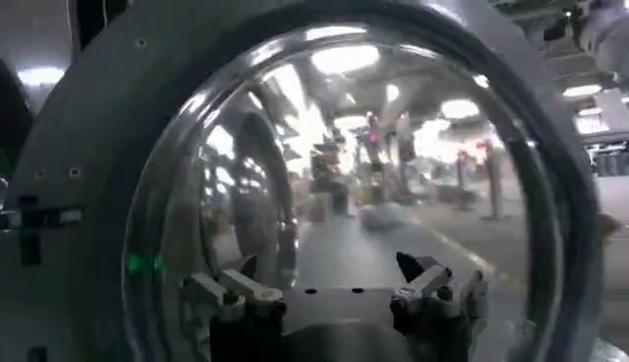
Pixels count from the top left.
Question: I want to know how far the point at [55, 48] is from the camera. (in m)
Answer: roughly 0.298m

Question: What depth does the camera see the point at [33, 37] at, in m?
Answer: roughly 0.278m

Question: What's the distance to the point at [44, 41] from the camera position, in m?
Answer: roughly 0.289m

